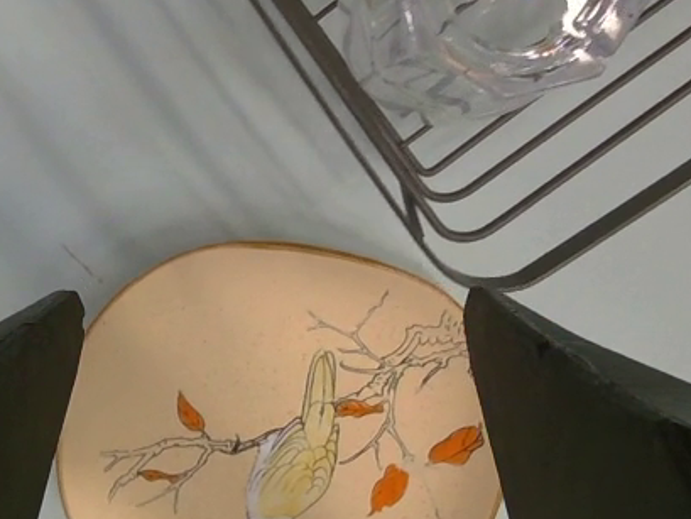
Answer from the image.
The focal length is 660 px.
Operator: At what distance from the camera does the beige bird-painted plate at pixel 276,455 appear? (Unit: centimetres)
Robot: Approximately 30.4 cm
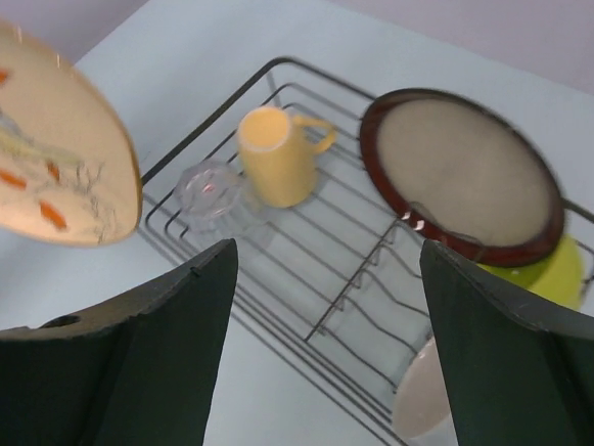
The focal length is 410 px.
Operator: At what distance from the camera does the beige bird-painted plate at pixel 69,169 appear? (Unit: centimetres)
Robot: Approximately 28.9 cm
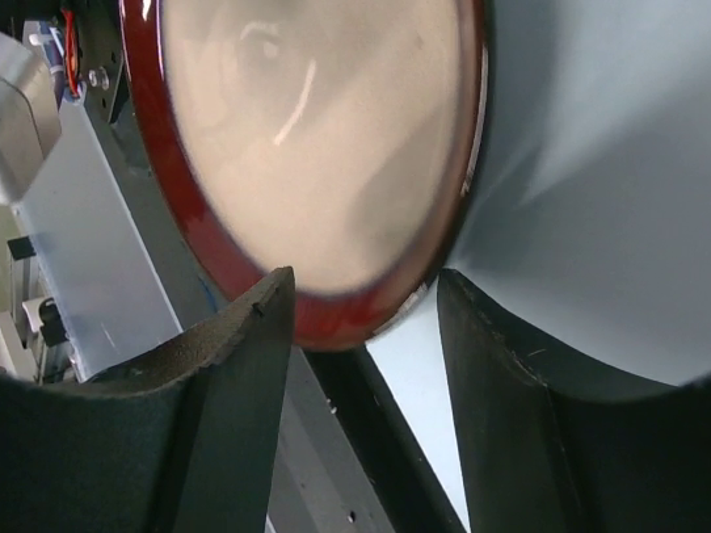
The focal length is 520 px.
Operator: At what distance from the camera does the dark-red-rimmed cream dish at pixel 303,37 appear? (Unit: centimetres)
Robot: Approximately 17.0 cm
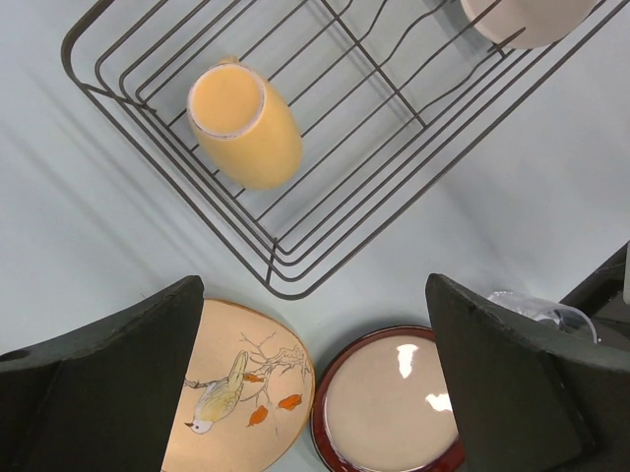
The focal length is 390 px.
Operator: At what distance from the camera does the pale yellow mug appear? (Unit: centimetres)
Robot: Approximately 26.4 cm
